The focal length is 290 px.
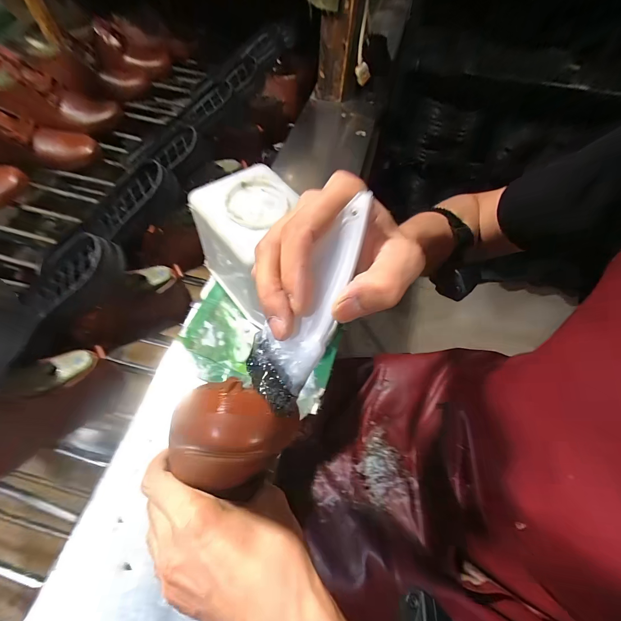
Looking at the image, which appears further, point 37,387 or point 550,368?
point 37,387

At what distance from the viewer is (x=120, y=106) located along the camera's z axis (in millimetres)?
856

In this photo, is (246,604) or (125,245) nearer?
(246,604)

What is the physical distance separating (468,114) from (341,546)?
1038 millimetres

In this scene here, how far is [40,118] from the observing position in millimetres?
764

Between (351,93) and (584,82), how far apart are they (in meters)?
0.606

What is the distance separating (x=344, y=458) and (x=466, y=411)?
0.724ft

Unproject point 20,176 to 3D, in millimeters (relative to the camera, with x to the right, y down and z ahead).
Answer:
(-624, -288, 634)

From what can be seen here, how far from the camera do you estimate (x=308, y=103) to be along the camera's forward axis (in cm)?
88.2

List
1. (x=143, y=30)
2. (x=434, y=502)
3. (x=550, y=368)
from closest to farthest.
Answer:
(x=550, y=368)
(x=434, y=502)
(x=143, y=30)

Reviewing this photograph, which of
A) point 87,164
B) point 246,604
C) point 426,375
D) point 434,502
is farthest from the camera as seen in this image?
point 87,164

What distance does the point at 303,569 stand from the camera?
0.197 m

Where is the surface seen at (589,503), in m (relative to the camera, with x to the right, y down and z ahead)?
(0.203, 0.140, 0.214)

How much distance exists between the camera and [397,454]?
0.489m

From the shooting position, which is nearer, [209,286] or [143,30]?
[209,286]

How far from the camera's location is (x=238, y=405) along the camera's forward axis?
16.5cm

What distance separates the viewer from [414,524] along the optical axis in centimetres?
44.4

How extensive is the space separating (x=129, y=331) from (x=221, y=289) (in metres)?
0.151

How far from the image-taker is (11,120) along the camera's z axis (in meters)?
0.654

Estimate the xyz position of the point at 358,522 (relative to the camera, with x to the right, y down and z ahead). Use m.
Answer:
(0.070, 0.311, 0.431)

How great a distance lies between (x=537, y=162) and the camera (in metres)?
0.941

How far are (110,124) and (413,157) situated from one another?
2.967ft

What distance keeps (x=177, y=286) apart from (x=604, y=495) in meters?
0.524
